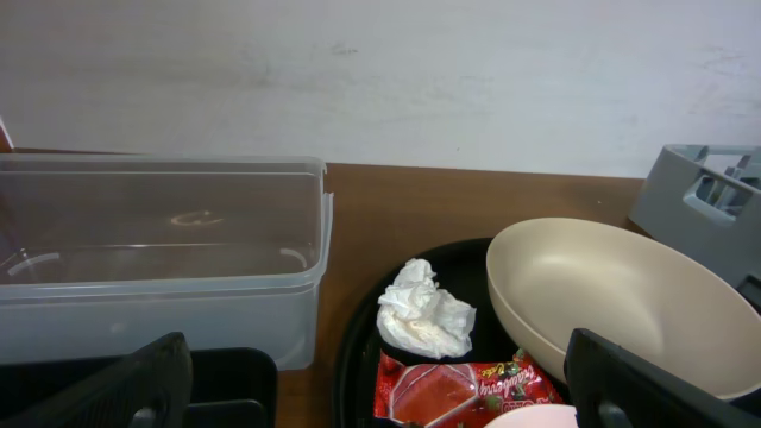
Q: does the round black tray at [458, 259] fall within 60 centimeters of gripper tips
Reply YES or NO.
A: YES.
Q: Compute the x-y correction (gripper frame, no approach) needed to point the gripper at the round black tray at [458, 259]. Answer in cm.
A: Right 7.8 centimeters; down 15.1 centimeters.
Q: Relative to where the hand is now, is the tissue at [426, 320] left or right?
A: Right.
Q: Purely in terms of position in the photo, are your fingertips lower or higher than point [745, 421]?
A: Higher.
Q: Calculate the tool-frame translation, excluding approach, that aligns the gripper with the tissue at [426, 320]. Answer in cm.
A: Right 3.2 centimeters; down 13.2 centimeters.
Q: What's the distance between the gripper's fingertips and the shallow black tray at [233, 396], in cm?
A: 20.9 centimeters.
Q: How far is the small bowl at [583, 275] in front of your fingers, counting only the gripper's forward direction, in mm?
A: 255 millimeters.
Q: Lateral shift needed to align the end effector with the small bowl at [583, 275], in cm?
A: Right 20.3 centimeters.
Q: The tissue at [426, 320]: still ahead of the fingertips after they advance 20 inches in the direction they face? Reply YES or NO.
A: NO.
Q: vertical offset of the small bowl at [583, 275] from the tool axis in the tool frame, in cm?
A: Down 15.6 centimeters.
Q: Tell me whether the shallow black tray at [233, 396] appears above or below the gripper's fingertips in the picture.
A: Below.
